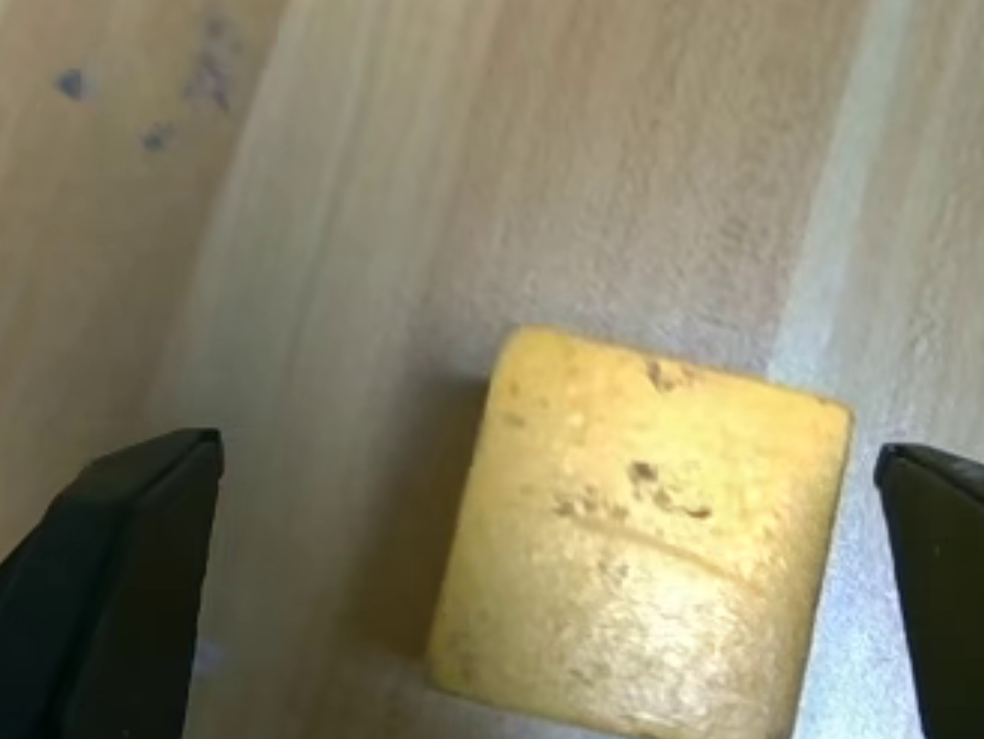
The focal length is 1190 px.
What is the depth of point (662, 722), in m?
0.123
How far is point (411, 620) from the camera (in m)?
0.160
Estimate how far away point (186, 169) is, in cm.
16.9
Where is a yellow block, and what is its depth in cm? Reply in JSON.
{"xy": [632, 590], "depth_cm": 12.5}
